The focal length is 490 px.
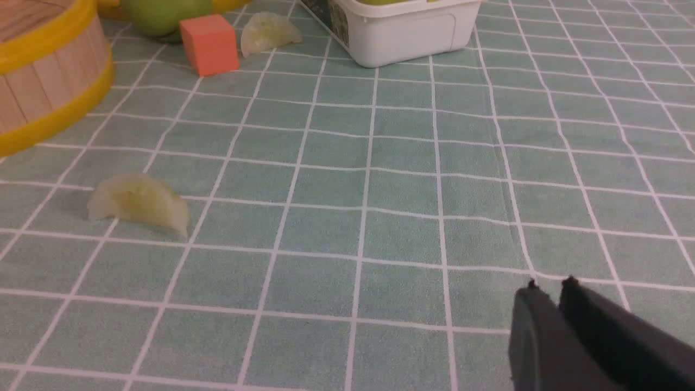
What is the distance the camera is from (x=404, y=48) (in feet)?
1.459

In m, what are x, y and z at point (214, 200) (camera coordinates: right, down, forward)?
(-0.091, -0.003, 0.315)

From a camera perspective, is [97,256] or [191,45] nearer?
[97,256]

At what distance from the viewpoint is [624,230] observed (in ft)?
1.017

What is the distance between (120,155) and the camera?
0.343m

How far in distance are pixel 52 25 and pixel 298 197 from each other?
0.669 feet

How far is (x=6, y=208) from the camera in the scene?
0.301m

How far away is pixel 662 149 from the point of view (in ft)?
1.233

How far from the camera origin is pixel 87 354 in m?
0.235

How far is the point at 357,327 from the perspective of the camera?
25.1 cm

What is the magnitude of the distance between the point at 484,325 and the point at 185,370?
5.83 inches

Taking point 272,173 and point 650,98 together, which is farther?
point 650,98

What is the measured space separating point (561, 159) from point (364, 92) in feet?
0.545

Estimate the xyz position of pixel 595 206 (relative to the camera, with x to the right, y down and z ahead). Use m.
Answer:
(0.156, 0.001, 0.325)

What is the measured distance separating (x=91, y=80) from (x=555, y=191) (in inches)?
13.81

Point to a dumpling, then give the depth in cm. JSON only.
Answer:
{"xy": [139, 201], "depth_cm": 28.7}

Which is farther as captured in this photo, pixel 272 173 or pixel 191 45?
pixel 191 45

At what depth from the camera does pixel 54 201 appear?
30.8 cm
